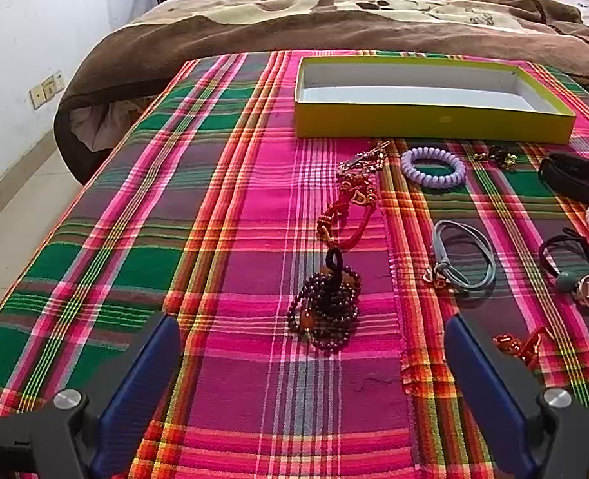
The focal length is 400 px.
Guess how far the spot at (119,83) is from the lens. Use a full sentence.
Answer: From where the picture was taken, the spot at (119,83) is about 812 millimeters away.
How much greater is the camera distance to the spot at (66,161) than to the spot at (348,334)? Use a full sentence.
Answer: The spot at (66,161) is farther from the camera than the spot at (348,334) by 802 millimeters.
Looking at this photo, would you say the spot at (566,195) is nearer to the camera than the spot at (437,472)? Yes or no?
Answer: No.
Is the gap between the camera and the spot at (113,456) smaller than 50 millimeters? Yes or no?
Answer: No.
